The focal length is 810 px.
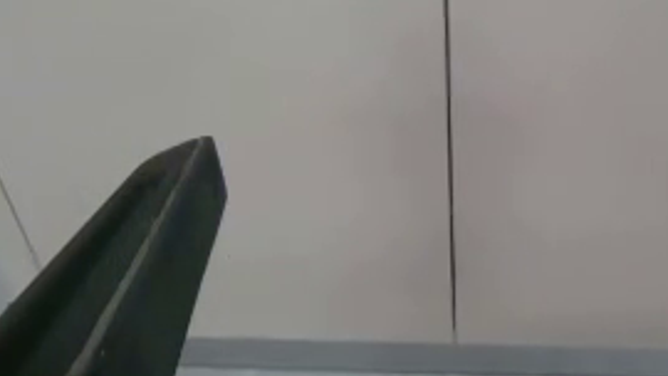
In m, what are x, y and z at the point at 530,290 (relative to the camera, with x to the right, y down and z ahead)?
(0.182, 0.096, 0.732)

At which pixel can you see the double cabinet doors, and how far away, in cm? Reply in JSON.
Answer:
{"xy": [446, 13], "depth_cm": 58.0}

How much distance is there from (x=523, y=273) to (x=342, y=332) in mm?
193

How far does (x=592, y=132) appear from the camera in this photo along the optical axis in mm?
618

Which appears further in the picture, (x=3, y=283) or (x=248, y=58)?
(x=3, y=283)

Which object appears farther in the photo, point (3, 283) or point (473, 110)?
point (3, 283)

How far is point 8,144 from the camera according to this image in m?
0.718

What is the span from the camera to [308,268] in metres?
0.755

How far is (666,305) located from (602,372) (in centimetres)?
15.7

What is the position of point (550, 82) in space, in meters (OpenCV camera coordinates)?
(0.164, -0.080, 0.598)

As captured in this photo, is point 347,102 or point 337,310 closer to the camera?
point 347,102

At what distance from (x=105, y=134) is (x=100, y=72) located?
0.059 m

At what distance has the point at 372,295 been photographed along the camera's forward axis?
2.516ft

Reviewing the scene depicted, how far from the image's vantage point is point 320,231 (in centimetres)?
72.5

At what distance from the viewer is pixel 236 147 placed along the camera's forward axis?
684 mm

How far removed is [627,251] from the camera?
68.5cm

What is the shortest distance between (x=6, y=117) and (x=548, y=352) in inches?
21.94

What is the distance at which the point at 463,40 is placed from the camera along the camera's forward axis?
589 millimetres
